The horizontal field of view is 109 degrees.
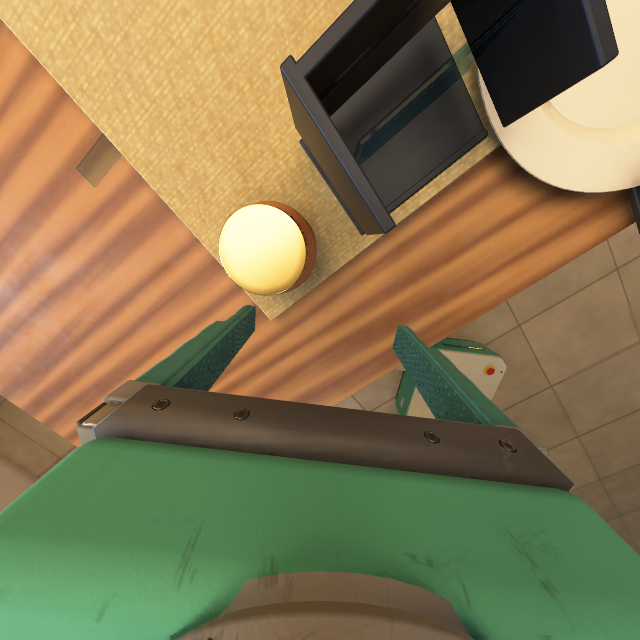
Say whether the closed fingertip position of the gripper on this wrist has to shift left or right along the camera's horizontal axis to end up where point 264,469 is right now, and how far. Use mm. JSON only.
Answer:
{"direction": "left", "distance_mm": 18}

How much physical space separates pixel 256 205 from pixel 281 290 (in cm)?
7.1

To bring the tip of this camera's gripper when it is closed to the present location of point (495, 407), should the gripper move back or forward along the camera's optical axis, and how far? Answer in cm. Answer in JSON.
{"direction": "back", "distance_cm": 10.2}

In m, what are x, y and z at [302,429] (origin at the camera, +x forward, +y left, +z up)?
(0.066, 0.005, -0.032)

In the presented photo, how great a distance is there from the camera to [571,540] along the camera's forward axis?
47mm

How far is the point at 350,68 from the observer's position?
158 millimetres

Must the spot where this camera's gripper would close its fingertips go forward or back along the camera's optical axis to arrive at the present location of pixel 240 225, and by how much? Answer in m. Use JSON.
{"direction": "back", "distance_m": 0.020}

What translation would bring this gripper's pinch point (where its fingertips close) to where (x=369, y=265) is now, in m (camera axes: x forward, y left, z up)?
(0.086, -0.059, 0.078)

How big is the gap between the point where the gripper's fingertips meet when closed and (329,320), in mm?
113

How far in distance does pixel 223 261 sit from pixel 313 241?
8.5cm

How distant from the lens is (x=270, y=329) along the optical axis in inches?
12.87

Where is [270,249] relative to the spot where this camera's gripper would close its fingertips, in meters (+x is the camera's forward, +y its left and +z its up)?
(-0.014, 0.048, 0.067)

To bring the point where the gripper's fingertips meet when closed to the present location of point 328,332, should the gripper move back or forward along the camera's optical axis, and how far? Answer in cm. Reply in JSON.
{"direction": "forward", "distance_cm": 11.9}

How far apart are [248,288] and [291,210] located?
0.272 feet

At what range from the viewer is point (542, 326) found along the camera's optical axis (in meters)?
1.121

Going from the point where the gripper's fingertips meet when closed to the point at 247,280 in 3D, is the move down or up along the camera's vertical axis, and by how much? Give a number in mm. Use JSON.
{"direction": "up", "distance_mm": 42}

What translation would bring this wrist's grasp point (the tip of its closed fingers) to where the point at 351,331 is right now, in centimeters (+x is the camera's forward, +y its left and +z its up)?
(11.8, -4.0, -1.0)

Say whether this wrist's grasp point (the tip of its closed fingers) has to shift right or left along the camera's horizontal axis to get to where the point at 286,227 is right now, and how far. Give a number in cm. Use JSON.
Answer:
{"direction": "left", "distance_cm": 3.3}

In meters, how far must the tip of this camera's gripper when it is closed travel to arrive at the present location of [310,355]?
0.141

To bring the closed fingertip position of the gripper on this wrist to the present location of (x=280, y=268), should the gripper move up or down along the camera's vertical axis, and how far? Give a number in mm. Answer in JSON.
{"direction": "up", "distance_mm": 52}
